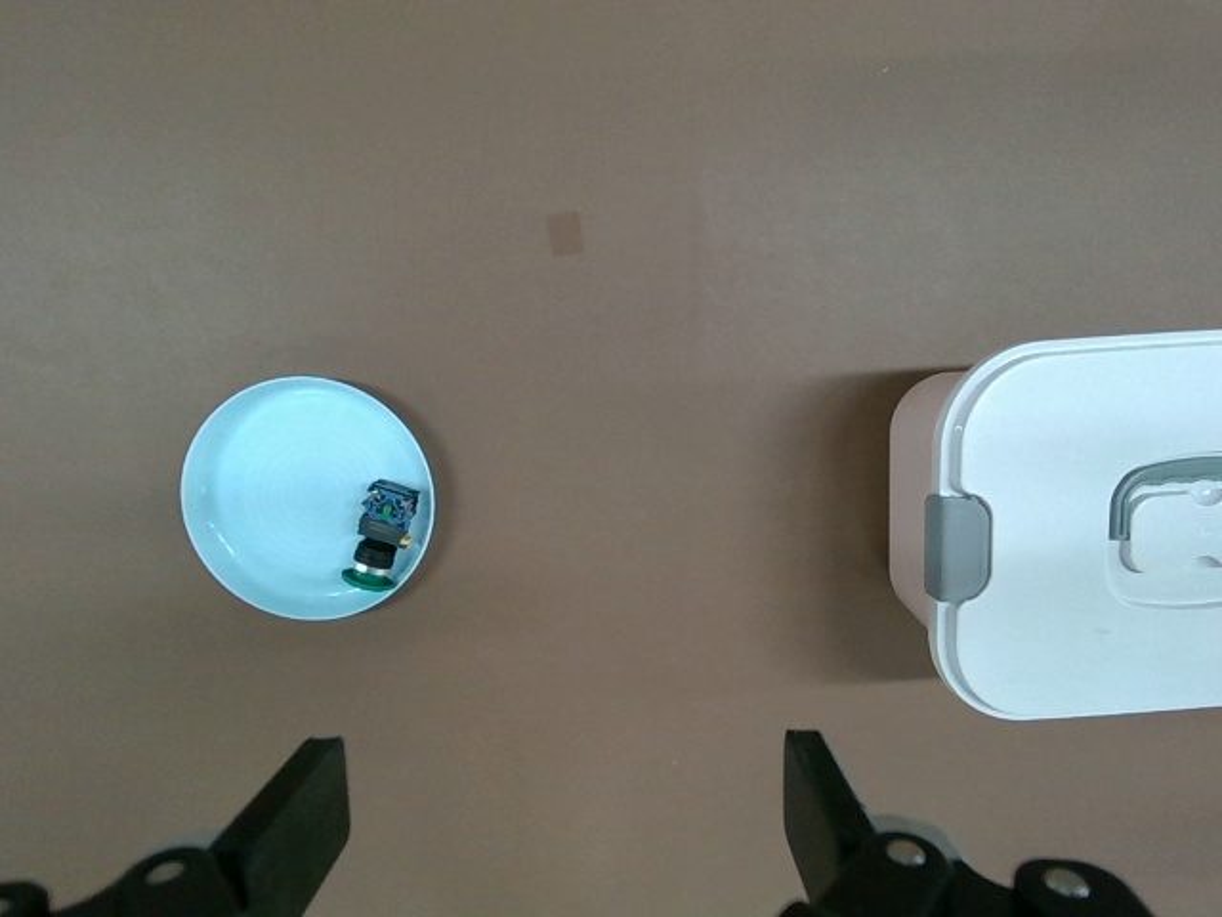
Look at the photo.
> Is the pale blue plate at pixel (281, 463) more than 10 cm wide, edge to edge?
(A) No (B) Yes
B
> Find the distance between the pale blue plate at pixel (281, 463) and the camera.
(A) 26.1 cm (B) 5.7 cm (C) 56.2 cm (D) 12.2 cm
C
